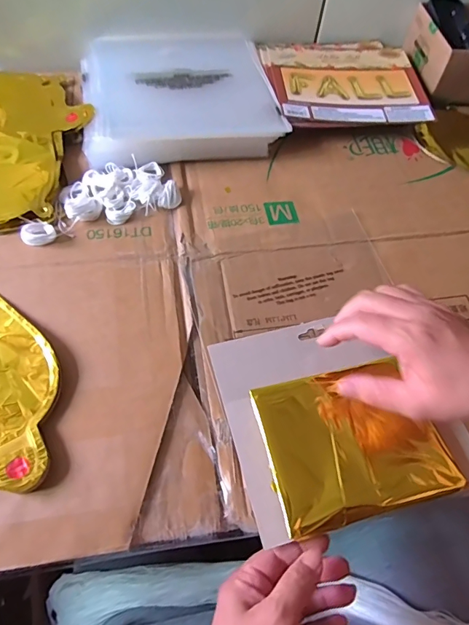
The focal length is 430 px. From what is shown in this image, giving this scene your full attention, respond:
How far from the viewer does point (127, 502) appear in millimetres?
314

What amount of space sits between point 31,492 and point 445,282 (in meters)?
0.41

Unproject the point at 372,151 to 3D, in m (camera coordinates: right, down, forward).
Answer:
(0.171, -0.199, 0.528)

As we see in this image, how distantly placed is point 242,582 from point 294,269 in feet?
0.88

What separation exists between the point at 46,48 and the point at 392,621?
0.77 meters

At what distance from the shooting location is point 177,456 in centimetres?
33.6

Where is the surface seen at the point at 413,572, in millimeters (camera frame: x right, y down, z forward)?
(173, 251, 412)

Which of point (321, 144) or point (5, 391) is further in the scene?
point (321, 144)

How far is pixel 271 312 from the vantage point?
40.1 cm

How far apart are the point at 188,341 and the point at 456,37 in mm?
559

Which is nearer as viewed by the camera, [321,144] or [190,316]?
[190,316]

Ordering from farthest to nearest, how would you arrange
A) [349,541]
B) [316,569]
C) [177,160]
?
[177,160], [349,541], [316,569]

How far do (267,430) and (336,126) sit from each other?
0.38 meters

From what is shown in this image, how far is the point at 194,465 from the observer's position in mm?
335

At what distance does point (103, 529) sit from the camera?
305 millimetres

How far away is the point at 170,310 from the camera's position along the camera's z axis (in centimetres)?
39.6

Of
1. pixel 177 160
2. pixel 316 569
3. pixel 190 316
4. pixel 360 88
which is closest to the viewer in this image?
pixel 316 569

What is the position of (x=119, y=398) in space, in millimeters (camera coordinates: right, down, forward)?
(-95, 71, 353)

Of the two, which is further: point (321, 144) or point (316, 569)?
point (321, 144)

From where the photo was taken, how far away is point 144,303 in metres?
0.40

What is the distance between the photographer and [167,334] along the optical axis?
1.258 feet

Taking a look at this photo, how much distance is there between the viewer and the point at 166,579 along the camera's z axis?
0.45 meters

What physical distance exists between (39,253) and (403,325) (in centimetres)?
33.5
